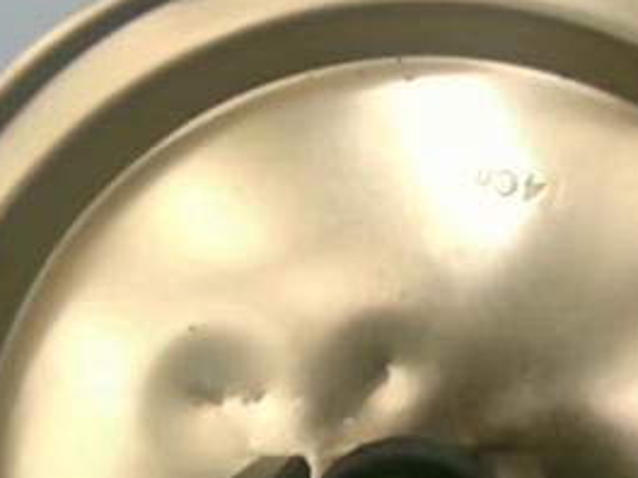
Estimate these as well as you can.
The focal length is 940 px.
viewer distance to point (383,148) - 14 cm
measured depth of point (387,351) - 14 cm
point (491,334) camera distance - 14 cm
range point (370,129) to point (109,76) - 4 cm
